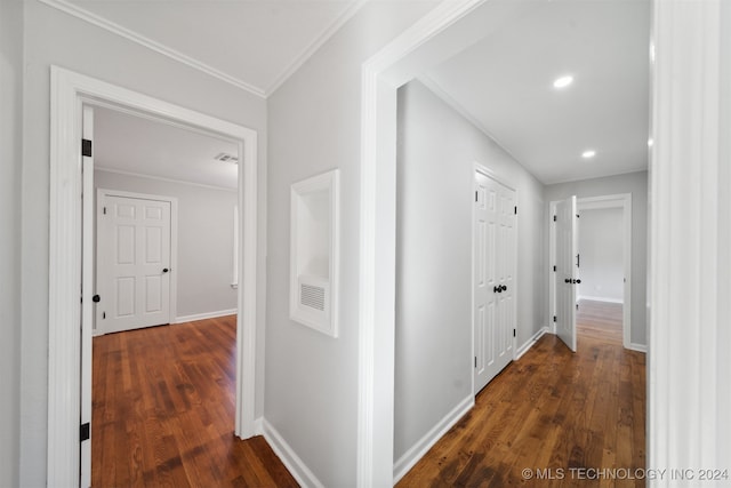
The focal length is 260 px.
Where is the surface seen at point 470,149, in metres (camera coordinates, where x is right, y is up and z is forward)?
(0.94, 0.85, 2.35)

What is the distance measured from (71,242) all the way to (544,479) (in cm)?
294

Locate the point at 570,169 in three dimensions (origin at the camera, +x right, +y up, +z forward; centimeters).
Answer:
(296, 107, 379)

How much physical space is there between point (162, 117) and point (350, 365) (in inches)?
72.0

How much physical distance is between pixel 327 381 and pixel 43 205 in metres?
1.61

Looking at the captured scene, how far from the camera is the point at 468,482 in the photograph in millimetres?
1568

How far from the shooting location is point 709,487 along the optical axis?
0.49 metres

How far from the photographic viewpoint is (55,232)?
1.26m

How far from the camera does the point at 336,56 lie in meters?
1.38

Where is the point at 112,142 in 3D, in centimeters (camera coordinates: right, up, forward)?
(-288, 116, 300)

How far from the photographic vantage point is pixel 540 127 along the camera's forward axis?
251 centimetres

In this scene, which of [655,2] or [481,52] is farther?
[481,52]

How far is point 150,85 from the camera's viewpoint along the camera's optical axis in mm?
1553

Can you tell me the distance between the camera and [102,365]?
296 centimetres

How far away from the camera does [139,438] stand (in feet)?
6.11

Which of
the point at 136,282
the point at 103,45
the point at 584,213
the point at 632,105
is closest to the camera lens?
the point at 103,45

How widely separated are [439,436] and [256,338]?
1.52 metres

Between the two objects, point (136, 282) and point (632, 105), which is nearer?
point (632, 105)

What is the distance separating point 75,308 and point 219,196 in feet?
14.2

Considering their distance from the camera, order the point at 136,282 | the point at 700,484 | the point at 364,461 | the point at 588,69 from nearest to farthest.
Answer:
1. the point at 700,484
2. the point at 364,461
3. the point at 588,69
4. the point at 136,282

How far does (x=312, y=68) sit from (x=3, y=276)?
67.2 inches

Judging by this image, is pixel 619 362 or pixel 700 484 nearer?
pixel 700 484

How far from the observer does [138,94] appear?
1505 mm
